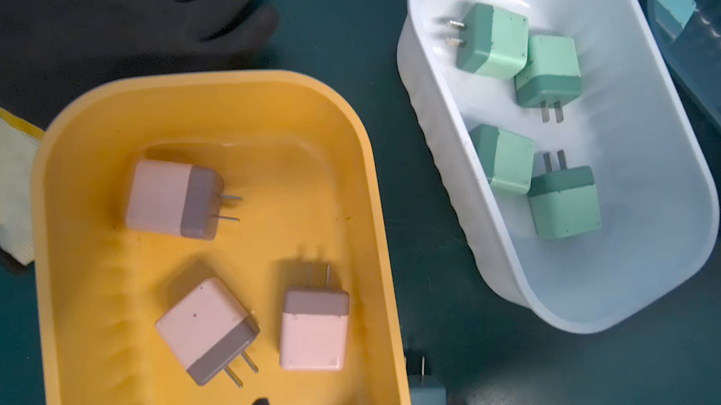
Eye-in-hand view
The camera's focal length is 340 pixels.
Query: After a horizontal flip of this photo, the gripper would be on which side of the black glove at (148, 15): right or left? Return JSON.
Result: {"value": "left"}
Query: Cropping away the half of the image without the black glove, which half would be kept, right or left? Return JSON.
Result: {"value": "left"}
